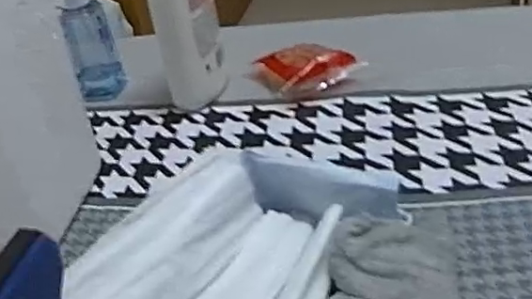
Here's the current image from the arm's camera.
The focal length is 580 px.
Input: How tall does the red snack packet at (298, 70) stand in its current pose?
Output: 1.1 in.
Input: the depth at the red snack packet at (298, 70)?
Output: 17.9 in.
